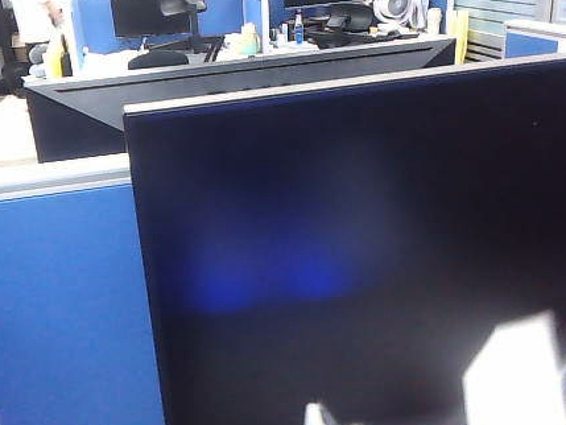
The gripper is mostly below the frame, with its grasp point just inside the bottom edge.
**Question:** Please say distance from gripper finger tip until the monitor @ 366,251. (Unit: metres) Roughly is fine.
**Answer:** Estimated at 0.43 metres.

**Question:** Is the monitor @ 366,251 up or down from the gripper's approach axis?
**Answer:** Shift down.

